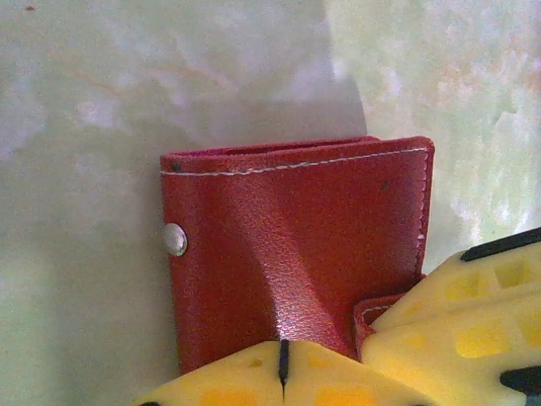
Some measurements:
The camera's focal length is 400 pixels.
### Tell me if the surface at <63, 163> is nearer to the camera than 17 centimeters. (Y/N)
Y

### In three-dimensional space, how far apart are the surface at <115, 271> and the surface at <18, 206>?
2.2 centimeters

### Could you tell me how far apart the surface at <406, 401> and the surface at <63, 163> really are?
7.2 centimeters

